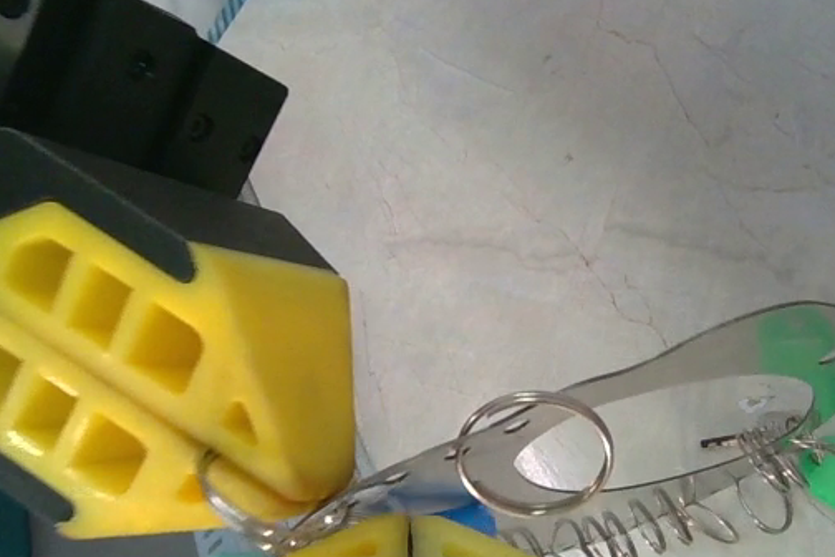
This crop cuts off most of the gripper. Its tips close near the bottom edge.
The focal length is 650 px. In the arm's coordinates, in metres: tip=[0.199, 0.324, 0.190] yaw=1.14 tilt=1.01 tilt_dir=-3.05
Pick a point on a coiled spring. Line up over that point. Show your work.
Coiled spring: pixel (766, 460)
Going straight down, the gripper lands at: (731, 548)
Error right in the picture ≈ 0.017 m
Error up in the picture ≈ 0.029 m
Picture right, in the arm's axes = (cos(yaw), sin(yaw)) = (cos(1.14), sin(1.14)) = (0.418, 0.909)
Picture up, in the arm's axes = (-sin(yaw), cos(yaw)) = (-0.909, 0.418)
Move = error right · picture right + error up · picture up = 0.017 · (0.418, 0.909) + 0.029 · (-0.909, 0.418) = (-0.019, 0.028) m
Target = tip + move = (0.199, 0.324) + (-0.019, 0.028) = (0.180, 0.352) m
Length of the move = √((-0.019)² + 0.028²) = 0.034 m
Lined up to begin with (within 0.02 m)? 0.034 ≥ 0.02, so no
